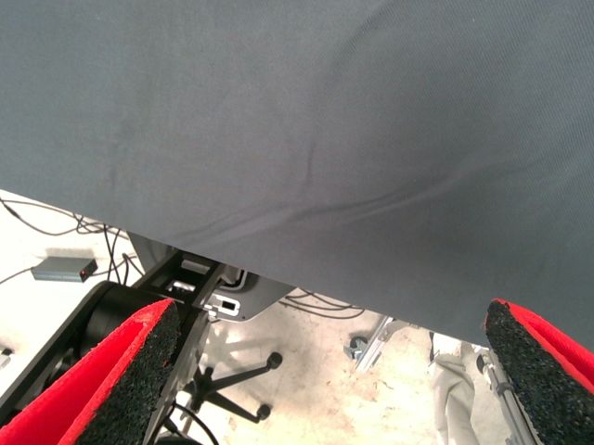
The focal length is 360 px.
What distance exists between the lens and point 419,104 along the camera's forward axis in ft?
0.61

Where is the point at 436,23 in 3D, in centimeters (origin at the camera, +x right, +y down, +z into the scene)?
(6.6, -9.8, 16.9)

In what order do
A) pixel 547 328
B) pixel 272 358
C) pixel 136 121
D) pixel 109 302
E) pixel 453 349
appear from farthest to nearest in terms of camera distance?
1. pixel 272 358
2. pixel 453 349
3. pixel 109 302
4. pixel 136 121
5. pixel 547 328

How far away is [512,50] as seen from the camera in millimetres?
170

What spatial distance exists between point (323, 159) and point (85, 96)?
0.14m

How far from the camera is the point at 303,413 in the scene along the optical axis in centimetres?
184.3

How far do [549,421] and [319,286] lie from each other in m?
0.18

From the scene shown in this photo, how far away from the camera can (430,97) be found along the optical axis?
0.18 m

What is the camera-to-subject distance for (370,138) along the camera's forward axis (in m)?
0.20

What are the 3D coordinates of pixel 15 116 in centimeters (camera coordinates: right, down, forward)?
(-17.4, -6.9, 21.6)

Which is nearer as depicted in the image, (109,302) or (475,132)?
(475,132)

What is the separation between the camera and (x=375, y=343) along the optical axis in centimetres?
133.9

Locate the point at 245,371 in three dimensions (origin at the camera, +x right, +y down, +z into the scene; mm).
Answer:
(-252, 672, 1681)

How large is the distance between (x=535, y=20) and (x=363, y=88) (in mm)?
82

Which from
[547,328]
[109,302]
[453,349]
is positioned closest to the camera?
[547,328]

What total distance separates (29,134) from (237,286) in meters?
0.80

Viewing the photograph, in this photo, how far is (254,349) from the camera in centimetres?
165.1

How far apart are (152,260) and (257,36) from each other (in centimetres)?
93.3

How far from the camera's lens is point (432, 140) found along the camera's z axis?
196mm

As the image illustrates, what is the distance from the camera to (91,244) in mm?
1425

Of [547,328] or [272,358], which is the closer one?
[547,328]

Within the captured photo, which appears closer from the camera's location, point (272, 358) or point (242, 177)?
point (242, 177)

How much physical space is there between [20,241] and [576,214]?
180.7 centimetres
